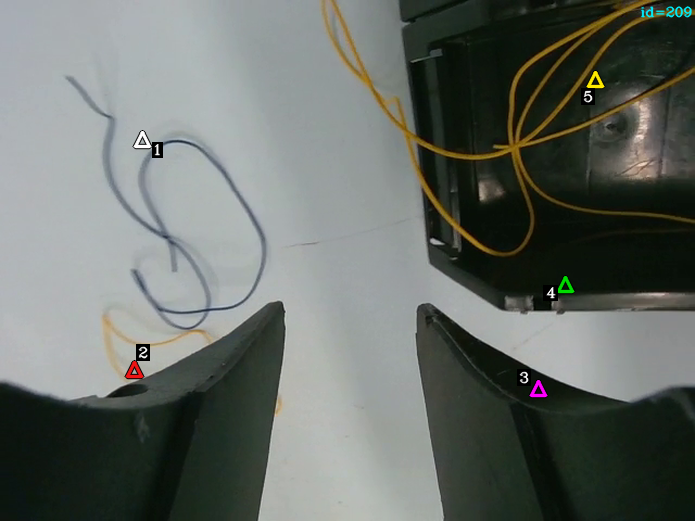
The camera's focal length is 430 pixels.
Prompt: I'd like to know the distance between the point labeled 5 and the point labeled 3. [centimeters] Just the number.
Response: 18.4

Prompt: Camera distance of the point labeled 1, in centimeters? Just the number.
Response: 29.4

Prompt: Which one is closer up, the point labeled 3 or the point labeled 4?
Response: point labeled 3

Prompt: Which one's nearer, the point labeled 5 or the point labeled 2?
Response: point labeled 5

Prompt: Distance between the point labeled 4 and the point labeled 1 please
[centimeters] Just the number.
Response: 28.0

